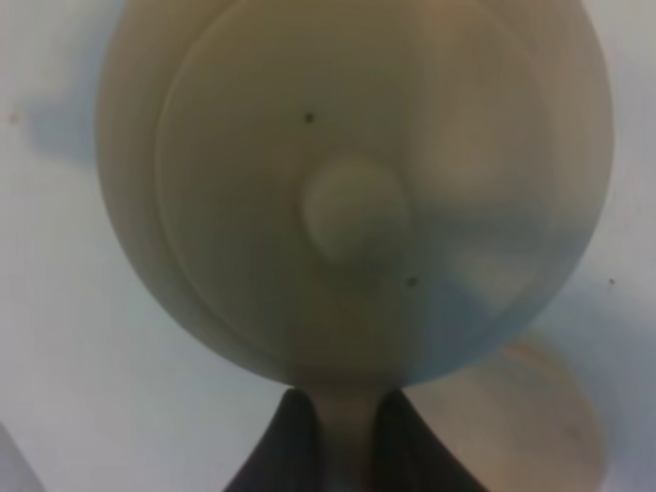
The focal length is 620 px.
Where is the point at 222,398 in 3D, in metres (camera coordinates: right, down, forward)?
(-0.050, 0.074, 0.299)

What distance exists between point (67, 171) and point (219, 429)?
0.462 feet

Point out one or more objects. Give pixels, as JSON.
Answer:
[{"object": "brown teapot", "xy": [354, 205]}]

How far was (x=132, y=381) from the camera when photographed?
0.312m

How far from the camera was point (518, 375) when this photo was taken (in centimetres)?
24.2

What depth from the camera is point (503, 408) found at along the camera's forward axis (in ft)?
0.802

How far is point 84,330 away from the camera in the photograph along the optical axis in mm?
308

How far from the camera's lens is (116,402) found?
12.63 inches

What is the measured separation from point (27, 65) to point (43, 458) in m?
0.231

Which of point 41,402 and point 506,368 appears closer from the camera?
point 506,368

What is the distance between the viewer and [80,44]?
24.4cm

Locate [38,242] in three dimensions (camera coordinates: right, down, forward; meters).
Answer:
(-0.137, 0.000, 0.299)

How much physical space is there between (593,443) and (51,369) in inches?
10.27

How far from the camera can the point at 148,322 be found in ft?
0.959

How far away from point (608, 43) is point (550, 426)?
145 millimetres

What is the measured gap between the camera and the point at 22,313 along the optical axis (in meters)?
0.318
